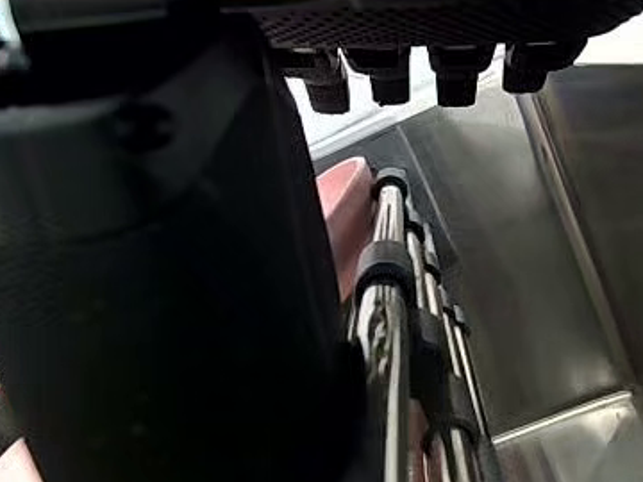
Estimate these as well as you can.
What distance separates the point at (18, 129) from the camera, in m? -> 0.047 metres from the camera.
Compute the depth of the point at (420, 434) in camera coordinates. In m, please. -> Roughly 0.078 metres from the viewpoint.
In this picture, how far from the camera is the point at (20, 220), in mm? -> Roughly 49 millimetres.
